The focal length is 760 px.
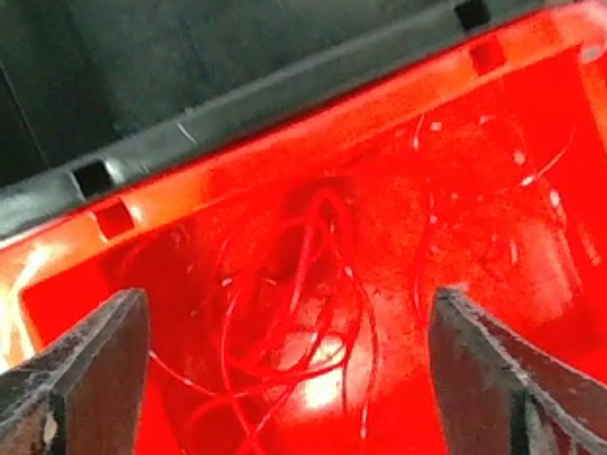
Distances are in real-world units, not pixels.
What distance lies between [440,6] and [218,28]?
9.1 centimetres

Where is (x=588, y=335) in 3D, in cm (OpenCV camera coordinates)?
(9.4, 3.6, 25.2)

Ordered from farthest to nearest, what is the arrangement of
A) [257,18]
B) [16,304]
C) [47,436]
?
[257,18] → [16,304] → [47,436]

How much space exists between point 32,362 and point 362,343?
0.151m

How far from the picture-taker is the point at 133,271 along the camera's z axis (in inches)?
9.14

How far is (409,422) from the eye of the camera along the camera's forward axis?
249 mm

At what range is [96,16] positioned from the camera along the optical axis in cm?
23.0

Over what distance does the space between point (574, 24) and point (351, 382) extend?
5.07 inches

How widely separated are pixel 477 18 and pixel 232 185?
0.211ft

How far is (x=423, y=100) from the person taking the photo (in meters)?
0.166

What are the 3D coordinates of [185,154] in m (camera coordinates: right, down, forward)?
(-0.025, -0.015, 0.161)

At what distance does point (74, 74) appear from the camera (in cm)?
23.1

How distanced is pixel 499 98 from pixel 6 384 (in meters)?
0.181

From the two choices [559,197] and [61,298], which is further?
[559,197]

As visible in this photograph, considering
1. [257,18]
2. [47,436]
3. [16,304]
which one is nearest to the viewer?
[47,436]

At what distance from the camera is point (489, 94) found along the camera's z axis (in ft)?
0.770

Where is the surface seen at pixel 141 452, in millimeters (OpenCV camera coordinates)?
(-44, 61, 207)

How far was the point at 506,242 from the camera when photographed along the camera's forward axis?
0.809ft

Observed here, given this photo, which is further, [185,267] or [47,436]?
[185,267]

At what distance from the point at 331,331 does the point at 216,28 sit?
4.01 inches

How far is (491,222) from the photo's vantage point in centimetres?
24.5

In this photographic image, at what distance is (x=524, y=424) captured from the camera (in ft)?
0.300

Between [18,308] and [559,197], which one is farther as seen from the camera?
[559,197]
